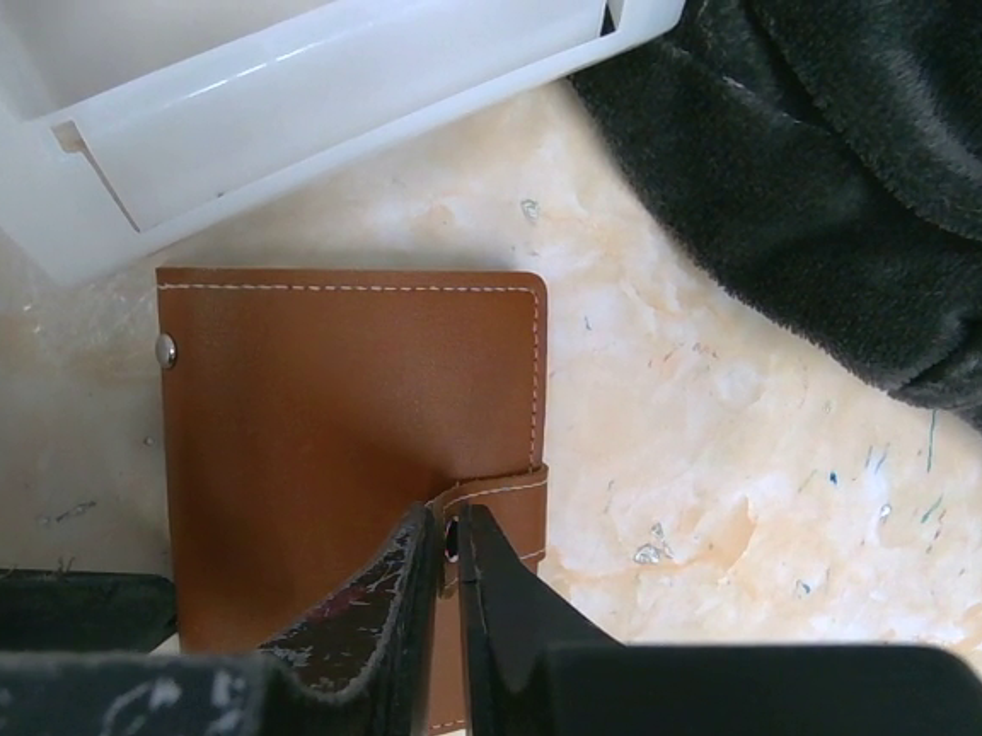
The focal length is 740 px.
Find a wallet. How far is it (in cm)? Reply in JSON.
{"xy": [355, 379], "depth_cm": 14.7}
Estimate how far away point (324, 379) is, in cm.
14.5
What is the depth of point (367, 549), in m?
0.154
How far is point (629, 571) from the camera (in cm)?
19.9
